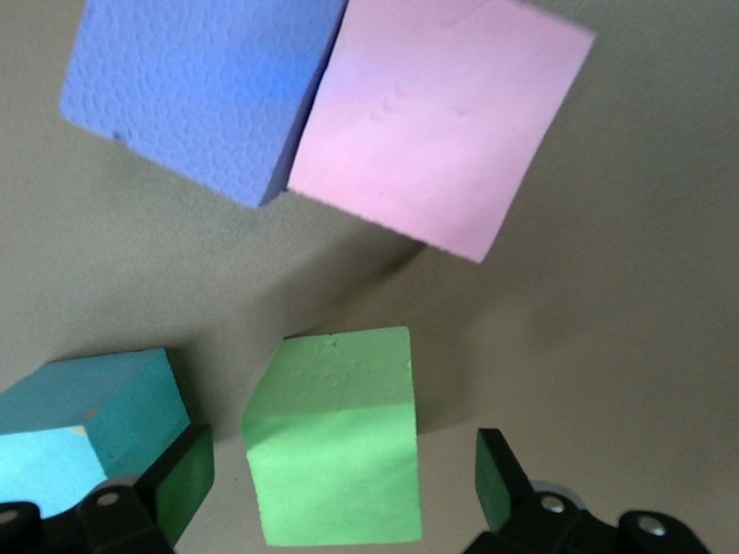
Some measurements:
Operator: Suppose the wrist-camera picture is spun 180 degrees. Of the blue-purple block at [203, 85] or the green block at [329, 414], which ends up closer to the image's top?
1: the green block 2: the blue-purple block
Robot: 1: the green block
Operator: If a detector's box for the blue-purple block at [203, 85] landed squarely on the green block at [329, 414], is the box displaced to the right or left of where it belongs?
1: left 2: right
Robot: 2: right
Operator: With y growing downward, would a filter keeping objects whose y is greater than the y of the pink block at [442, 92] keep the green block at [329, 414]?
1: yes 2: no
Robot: 1: yes
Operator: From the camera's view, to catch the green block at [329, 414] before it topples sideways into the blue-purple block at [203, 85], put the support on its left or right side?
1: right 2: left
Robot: 2: left
